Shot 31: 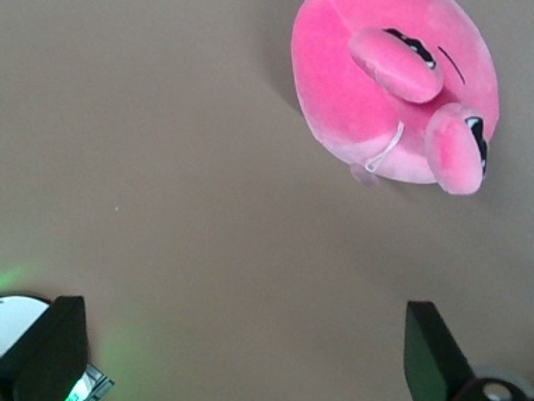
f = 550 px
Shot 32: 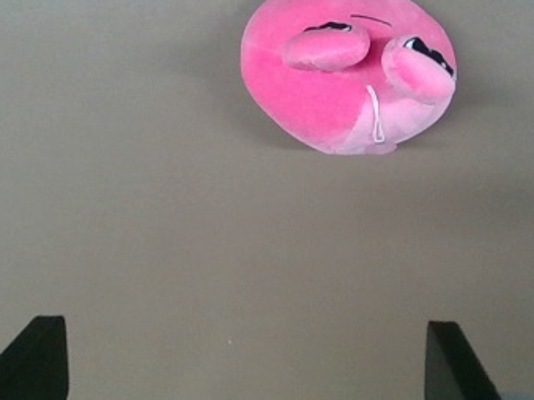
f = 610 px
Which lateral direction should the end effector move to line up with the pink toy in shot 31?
Right.
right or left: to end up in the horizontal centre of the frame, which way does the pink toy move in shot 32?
Left.
